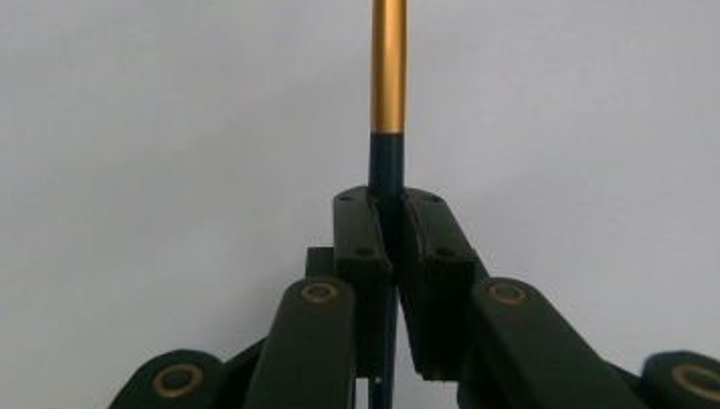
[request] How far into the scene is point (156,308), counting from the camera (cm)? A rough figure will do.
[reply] around 14 centimeters
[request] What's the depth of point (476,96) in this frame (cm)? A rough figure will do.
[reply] around 17 centimeters
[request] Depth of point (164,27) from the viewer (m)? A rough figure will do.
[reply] around 0.15 meters
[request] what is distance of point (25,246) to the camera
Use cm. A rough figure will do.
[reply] around 14 centimeters
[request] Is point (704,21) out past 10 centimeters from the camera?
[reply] yes
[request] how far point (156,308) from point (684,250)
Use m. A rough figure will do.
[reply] around 0.20 meters
